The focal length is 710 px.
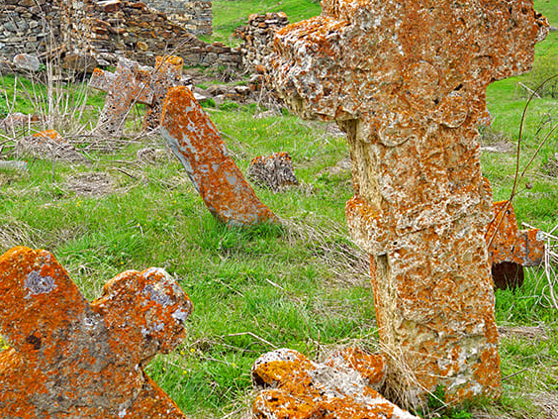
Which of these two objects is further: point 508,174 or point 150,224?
point 508,174

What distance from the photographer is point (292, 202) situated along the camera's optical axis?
7404mm

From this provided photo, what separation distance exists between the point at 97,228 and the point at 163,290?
139 inches

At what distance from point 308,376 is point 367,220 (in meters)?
0.85

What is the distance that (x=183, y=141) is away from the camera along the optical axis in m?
6.69

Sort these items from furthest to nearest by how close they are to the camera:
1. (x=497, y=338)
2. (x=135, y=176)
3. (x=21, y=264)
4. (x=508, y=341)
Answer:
(x=135, y=176) → (x=508, y=341) → (x=497, y=338) → (x=21, y=264)

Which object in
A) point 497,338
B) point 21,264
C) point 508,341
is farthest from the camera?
point 508,341

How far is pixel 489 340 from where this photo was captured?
3783 millimetres

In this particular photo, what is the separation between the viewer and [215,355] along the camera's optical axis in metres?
4.38

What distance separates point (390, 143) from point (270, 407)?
1.41 m

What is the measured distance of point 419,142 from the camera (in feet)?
11.6

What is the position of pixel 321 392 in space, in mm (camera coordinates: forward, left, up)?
(3446, -209, -901)

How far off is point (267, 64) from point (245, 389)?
6.01 ft

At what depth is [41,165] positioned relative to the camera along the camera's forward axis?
8.75 metres

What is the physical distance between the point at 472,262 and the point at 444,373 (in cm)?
62

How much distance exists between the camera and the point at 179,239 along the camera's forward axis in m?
6.45

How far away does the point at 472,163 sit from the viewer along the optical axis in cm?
365

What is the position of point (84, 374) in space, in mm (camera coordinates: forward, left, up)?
(3192, 859, -736)

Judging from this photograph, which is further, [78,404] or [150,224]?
[150,224]

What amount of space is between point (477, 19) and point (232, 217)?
360 centimetres

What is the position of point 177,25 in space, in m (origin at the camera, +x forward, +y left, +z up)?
(17.27, 2.40, 4.40)

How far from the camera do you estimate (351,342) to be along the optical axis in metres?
4.48
